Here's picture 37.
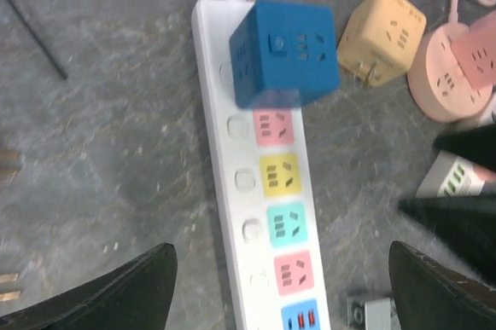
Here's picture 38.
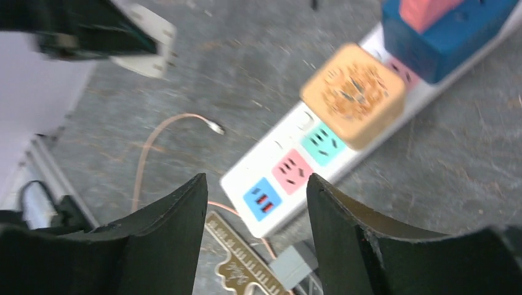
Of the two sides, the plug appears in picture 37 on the right.
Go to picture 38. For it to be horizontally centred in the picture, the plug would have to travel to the left.
